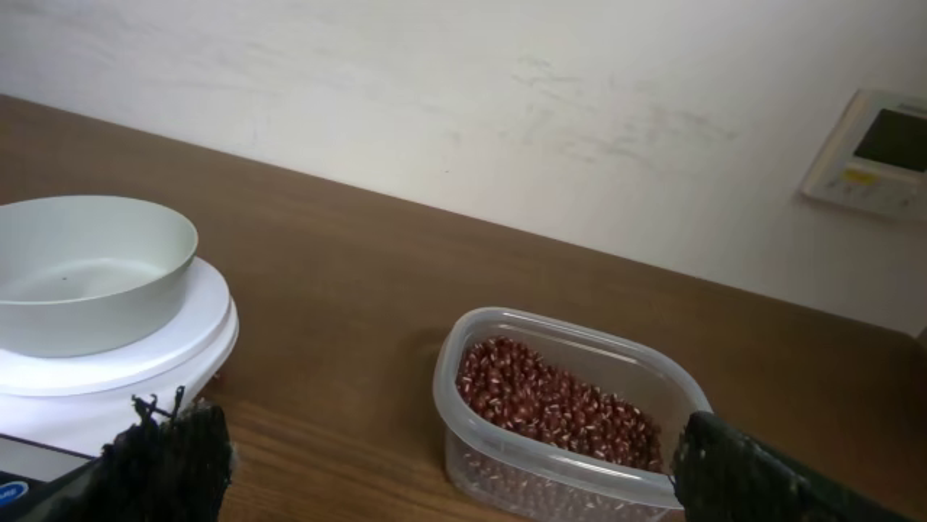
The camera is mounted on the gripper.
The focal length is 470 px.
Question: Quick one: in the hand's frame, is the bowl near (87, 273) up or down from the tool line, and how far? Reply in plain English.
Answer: The gripper's vertical error to the bowl near (87, 273), expressed in its own frame, is 64 mm down.

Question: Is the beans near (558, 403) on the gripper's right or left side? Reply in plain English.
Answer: Relative to the end effector, the beans near (558, 403) falls on the right.

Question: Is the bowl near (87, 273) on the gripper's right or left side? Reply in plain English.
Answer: Relative to the end effector, the bowl near (87, 273) falls on the left.

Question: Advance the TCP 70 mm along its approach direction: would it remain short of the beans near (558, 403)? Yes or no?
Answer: yes

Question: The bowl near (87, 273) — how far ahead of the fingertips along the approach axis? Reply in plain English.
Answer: In the gripper's forward direction, the gap from the tips to the bowl near (87, 273) measures 201 mm.

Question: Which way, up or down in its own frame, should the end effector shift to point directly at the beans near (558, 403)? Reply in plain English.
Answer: In the gripper's frame, pointing straight at the beans near (558, 403) requires the gripper to move down.

